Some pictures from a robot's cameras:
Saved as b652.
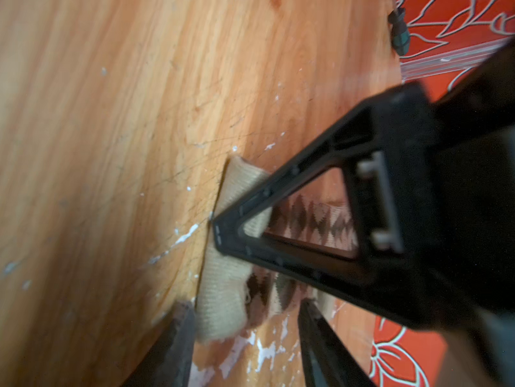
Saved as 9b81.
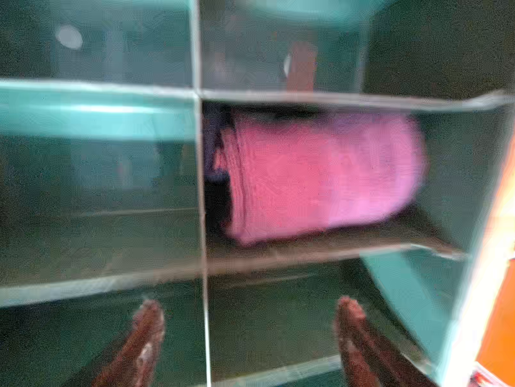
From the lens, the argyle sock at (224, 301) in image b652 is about 11 centimeters away.
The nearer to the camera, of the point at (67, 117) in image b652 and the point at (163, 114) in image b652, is the point at (67, 117) in image b652.
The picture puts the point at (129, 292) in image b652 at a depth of 8 centimeters.
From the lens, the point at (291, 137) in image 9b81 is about 9 centimeters away.
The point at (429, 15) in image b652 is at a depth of 53 centimeters.
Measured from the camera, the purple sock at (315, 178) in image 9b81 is 9 centimeters away.
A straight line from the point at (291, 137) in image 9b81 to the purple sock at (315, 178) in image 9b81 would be 2 centimeters long.
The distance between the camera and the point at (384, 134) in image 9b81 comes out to 10 centimeters.
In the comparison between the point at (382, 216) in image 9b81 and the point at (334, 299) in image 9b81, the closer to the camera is the point at (382, 216) in image 9b81.
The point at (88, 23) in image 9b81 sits 11 centimeters from the camera.
